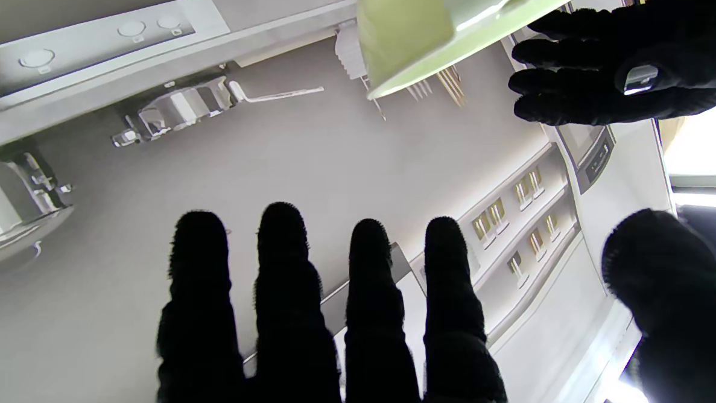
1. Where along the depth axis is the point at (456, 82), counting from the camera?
Approx. 0.596 meters
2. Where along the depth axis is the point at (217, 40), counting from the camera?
Approx. 0.427 meters
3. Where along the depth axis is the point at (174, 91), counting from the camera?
Approx. 0.403 meters
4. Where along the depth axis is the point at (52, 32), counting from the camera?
Approx. 0.353 meters
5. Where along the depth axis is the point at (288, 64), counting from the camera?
Approx. 0.463 meters
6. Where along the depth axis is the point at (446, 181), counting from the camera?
Approx. 0.573 meters
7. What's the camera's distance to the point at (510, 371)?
Approx. 0.672 meters
